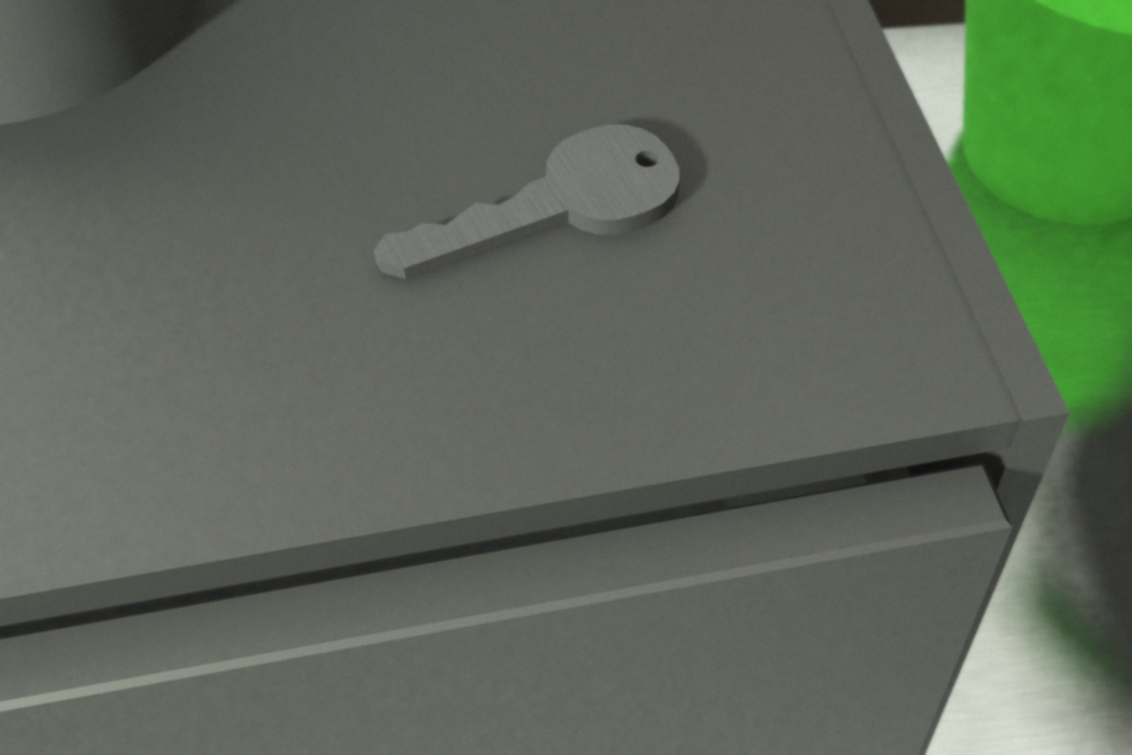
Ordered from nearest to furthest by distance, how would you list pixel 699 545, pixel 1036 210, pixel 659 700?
pixel 699 545, pixel 659 700, pixel 1036 210

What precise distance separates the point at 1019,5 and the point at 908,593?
1.376 ft

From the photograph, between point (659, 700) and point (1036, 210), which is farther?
point (1036, 210)

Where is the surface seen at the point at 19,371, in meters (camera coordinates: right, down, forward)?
(-0.086, -0.001, 0.237)

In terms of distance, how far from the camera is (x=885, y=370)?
23.4 centimetres

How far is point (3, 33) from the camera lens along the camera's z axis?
0.256m

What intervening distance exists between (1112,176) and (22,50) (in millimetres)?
512

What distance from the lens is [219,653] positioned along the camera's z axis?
217mm

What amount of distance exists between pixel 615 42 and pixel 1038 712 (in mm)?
358

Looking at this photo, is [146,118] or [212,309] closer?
[212,309]

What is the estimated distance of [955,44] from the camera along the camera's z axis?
76.0 centimetres

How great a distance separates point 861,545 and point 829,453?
15 millimetres

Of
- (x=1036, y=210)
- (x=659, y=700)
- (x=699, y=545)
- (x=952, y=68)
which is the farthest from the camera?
(x=952, y=68)

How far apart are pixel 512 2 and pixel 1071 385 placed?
0.414m

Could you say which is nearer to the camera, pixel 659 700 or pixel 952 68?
pixel 659 700

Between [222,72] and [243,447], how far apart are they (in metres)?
0.085

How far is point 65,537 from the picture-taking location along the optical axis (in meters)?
0.218

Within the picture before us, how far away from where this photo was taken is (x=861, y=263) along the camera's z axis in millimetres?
247

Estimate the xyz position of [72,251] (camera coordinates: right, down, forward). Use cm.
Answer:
(-8.2, -2.1, 25.2)

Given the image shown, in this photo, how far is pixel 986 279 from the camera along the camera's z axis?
244mm

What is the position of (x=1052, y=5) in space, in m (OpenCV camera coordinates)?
(0.188, -0.144, 0.584)

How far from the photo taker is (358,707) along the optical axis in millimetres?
234

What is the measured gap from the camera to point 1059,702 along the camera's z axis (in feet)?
1.788
